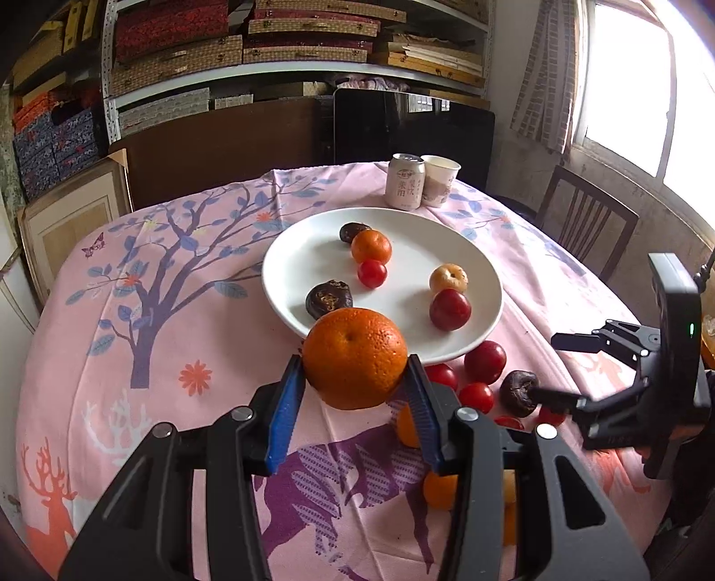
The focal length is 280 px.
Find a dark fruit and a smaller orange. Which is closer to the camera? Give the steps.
Dark fruit: at (331, 295), depth: about 24.5 cm
Smaller orange: at (371, 245), depth: about 29.2 cm
Depths: 24.5 < 29.2
Closer to the camera: dark fruit
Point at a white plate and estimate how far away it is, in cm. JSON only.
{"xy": [309, 255], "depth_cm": 31.8}
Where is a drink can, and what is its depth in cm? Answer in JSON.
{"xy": [405, 170], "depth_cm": 40.4}
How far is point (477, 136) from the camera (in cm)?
120.6
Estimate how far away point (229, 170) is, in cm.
93.4
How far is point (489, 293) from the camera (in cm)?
26.7
